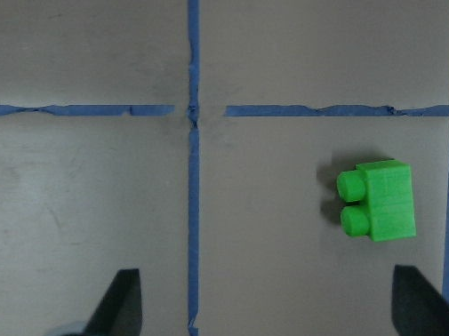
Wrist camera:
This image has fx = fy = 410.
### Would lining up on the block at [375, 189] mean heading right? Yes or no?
yes

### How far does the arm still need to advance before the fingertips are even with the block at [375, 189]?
18.5 centimetres

